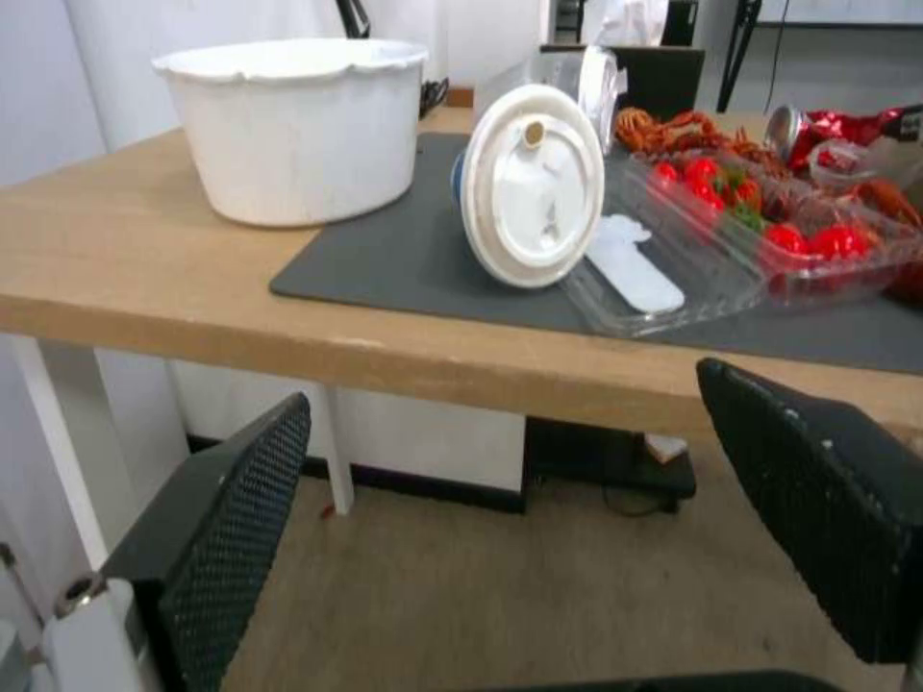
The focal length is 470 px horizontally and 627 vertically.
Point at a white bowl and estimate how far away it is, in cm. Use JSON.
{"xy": [293, 125], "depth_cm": 33.6}
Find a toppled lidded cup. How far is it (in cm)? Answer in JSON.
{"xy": [529, 187], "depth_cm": 26.8}
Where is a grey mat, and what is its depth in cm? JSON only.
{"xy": [385, 259], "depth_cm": 33.5}
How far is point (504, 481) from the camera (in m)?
1.117
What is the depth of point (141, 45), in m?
0.901
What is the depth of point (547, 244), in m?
0.280
